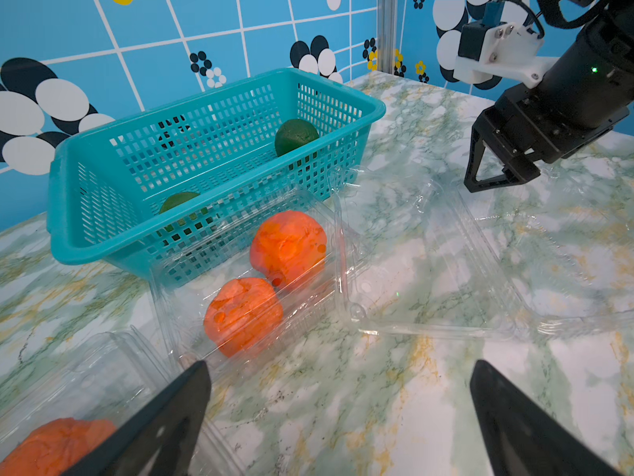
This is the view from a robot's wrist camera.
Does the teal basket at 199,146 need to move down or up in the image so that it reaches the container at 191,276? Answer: Down.
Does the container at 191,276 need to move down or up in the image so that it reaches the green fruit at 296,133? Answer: Up.
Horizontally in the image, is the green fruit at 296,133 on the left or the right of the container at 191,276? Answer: Right.
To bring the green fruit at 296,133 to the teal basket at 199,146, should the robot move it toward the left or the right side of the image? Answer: Left.
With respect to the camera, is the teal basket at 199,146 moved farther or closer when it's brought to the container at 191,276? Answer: Closer.
